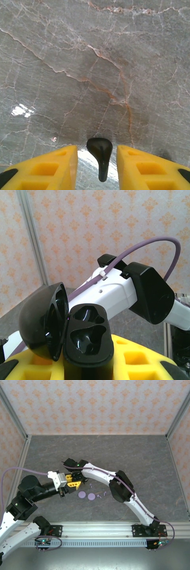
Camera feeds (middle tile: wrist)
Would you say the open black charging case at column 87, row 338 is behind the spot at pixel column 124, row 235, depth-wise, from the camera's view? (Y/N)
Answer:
N
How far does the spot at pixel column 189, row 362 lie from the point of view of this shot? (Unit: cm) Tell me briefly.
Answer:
Around 45 centimeters.
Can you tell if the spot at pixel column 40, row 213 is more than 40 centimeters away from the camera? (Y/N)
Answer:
Y
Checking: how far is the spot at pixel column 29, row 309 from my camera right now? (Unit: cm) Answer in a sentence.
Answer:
I'd say 6 centimeters.
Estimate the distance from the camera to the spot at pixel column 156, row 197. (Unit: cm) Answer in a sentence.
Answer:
It's about 62 centimeters away.
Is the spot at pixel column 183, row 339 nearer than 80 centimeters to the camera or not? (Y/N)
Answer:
Y
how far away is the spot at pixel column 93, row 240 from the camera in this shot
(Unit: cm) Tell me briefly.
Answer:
Maybe 79 centimeters.
